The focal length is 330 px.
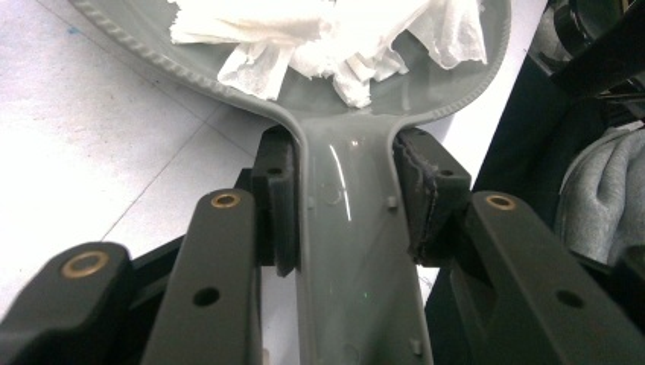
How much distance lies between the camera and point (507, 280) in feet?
0.19

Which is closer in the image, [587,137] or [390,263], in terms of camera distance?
[390,263]

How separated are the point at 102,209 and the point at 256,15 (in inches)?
3.12

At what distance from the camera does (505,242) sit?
0.06 m

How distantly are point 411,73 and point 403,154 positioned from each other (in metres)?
0.06

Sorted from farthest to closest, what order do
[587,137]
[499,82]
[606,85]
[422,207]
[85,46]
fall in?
1. [606,85]
2. [587,137]
3. [499,82]
4. [85,46]
5. [422,207]

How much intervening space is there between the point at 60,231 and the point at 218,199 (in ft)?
0.17

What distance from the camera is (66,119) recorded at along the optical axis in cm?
9.9

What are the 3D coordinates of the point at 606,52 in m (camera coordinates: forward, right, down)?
(0.383, 0.334, -0.152)

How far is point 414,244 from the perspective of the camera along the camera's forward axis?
0.278 ft

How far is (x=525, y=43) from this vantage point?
0.19m

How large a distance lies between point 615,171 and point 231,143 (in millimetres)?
255

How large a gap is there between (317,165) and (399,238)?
3.0cm

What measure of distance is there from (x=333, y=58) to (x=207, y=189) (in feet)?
0.22

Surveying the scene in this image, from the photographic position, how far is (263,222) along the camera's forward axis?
0.08 meters

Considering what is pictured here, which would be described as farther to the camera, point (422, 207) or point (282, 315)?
point (282, 315)

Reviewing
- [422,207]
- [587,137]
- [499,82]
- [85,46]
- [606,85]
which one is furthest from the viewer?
[606,85]

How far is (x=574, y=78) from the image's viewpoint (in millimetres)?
419

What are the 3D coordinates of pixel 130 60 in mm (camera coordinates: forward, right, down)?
(110, -64, -41)

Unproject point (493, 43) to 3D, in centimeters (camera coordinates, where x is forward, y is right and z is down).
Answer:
(13.6, 7.2, -5.8)

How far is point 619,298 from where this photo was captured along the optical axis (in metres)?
0.06

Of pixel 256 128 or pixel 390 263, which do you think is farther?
pixel 256 128

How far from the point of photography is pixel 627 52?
0.36 meters
